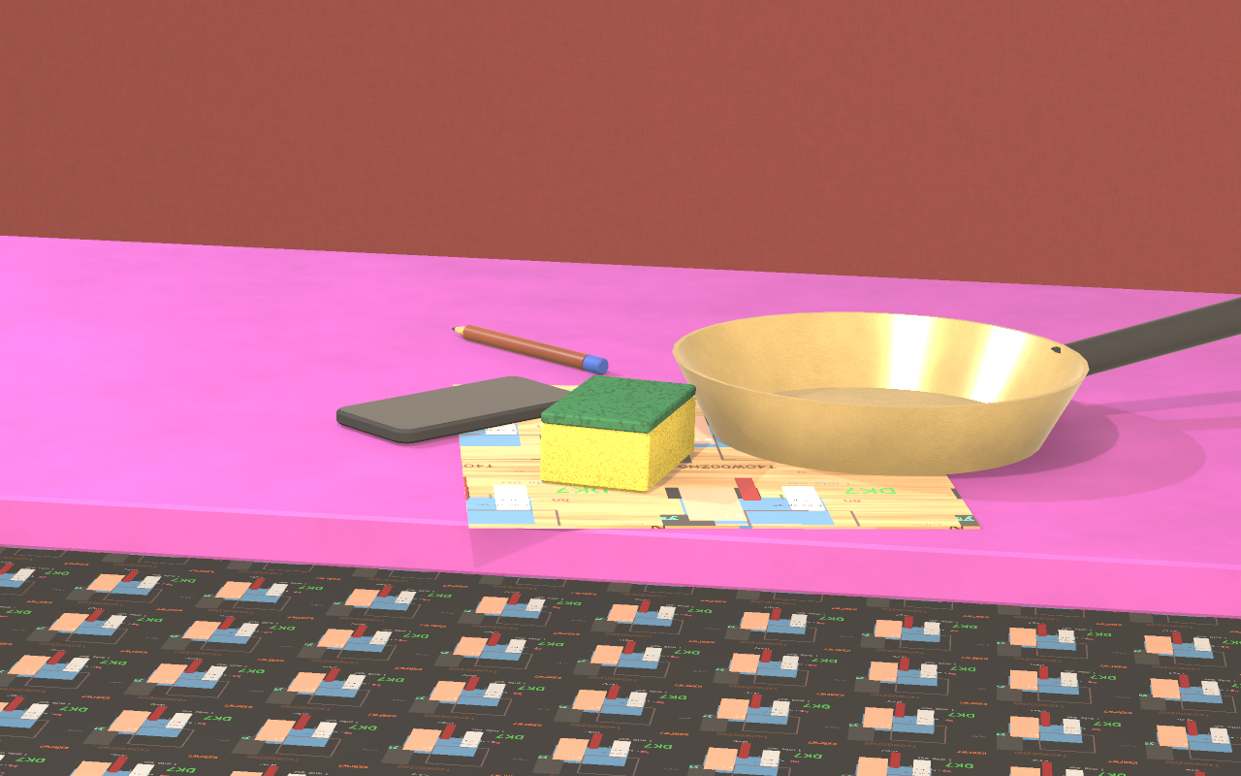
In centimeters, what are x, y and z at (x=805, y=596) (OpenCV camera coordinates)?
(25.7, 28.9, 443.6)

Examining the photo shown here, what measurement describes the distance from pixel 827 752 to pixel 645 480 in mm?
2168

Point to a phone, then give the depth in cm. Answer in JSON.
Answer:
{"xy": [452, 409], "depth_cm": 184.8}

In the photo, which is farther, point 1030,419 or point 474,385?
point 474,385

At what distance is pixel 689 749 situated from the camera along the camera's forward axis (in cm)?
382.9

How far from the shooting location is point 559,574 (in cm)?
165.8

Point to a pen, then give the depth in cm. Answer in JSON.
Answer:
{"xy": [533, 349], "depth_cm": 201.6}

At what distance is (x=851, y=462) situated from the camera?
1758mm

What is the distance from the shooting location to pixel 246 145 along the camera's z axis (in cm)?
496.5

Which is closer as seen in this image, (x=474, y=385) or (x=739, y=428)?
(x=739, y=428)

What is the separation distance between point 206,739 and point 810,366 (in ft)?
6.637

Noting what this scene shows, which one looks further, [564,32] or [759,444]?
[564,32]

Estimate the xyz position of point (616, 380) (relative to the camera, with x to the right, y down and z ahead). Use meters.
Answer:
(-0.002, -0.004, 1.794)

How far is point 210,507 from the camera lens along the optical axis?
167.4 centimetres

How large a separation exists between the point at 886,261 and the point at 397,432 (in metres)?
2.842

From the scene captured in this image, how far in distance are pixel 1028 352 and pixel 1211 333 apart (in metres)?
0.110

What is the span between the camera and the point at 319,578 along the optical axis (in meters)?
4.459

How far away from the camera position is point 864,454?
175.2cm

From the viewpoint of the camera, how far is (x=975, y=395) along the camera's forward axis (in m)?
1.919
